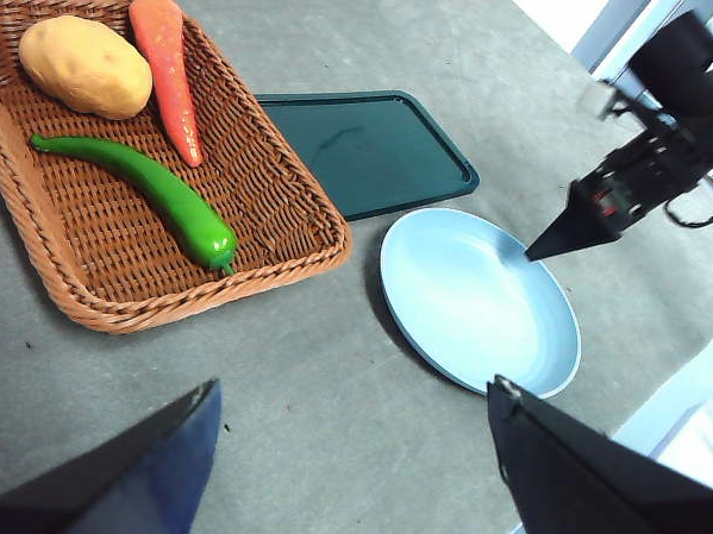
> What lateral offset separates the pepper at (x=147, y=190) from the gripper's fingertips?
left 15 centimeters
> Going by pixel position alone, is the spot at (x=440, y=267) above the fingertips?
yes
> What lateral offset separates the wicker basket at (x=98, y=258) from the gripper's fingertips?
left 17 centimeters
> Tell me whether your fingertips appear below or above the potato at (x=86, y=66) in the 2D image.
below
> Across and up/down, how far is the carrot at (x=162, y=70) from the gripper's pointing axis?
left 15 centimeters, up 8 centimeters
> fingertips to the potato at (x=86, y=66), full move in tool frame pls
left 19 centimeters, up 8 centimeters, forward 30 centimeters
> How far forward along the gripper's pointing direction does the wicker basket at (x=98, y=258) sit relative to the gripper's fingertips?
around 22 centimeters
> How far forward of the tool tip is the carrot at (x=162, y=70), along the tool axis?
around 34 centimeters
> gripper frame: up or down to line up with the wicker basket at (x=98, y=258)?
down
